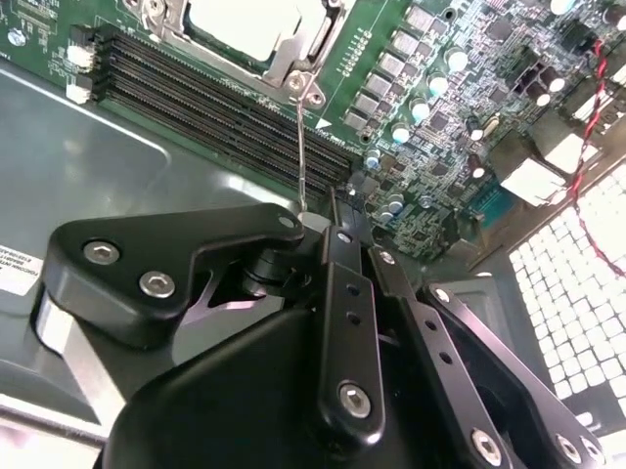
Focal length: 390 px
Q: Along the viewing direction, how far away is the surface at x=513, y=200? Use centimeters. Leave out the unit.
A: 20
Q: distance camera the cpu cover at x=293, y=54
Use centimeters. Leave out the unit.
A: 17
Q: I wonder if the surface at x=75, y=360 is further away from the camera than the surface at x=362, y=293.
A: no
